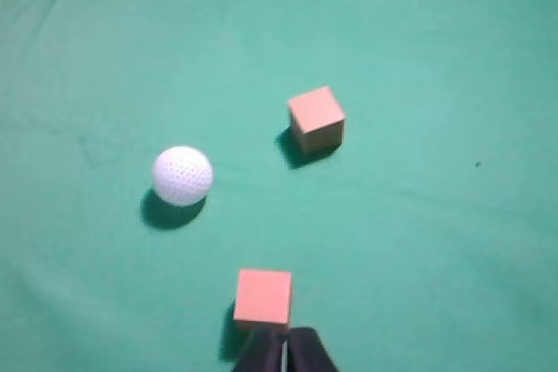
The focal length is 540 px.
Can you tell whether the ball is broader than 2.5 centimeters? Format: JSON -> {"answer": true}
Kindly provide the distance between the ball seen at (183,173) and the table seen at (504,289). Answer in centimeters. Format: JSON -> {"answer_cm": 21.2}
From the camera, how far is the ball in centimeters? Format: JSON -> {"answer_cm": 34.4}
